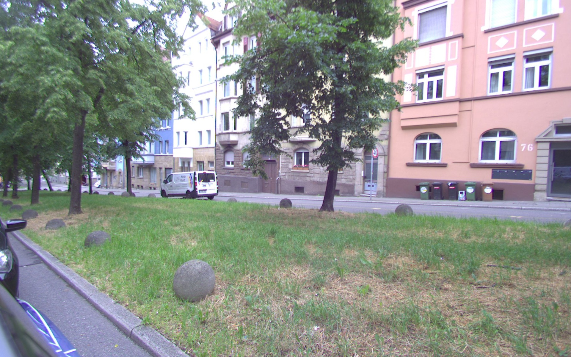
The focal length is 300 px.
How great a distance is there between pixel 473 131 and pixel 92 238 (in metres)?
16.7

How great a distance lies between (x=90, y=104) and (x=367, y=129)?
24.4 feet

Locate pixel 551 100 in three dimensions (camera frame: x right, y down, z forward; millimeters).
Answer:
(11900, -3278, 13057)

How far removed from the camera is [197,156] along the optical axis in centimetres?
3225

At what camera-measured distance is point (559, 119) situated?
12.9 m

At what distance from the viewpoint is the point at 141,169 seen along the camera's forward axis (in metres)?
42.8

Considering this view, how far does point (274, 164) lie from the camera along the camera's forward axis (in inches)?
984

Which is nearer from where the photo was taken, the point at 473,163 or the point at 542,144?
the point at 542,144

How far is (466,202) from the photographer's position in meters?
14.0

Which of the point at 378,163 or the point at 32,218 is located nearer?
the point at 32,218

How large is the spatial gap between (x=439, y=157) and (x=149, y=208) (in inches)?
597

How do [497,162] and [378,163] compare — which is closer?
[497,162]

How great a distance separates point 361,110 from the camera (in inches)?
306

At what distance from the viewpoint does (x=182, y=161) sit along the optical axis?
34479 mm

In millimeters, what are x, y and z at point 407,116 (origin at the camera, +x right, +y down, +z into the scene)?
(7198, -3385, 16924)

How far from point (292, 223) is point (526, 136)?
1309cm

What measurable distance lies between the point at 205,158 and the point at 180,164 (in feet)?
16.8

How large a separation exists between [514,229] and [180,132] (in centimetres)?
3172

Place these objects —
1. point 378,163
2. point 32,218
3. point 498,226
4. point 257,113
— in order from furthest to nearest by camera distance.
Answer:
point 378,163
point 32,218
point 257,113
point 498,226

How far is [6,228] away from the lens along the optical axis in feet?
11.5

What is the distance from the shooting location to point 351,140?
7.69 meters

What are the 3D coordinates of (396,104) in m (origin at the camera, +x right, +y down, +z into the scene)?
(3.04, -1.87, 7.83)

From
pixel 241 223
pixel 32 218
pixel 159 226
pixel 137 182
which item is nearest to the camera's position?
pixel 241 223
